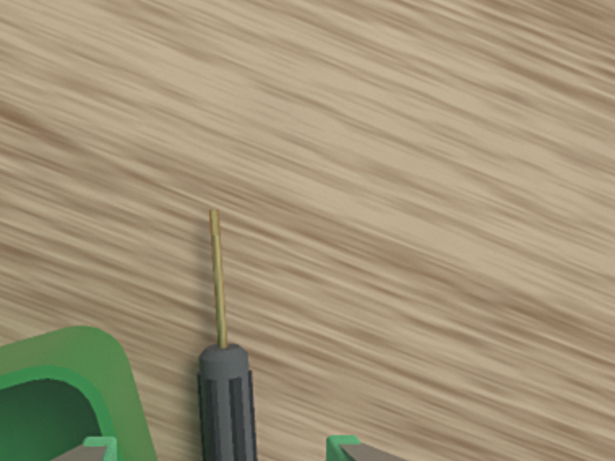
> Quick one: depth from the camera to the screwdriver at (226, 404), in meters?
0.254
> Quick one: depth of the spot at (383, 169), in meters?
0.279
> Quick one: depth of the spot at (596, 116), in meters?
0.292
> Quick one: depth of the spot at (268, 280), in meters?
0.274
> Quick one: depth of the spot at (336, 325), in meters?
0.279
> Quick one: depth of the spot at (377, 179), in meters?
0.279
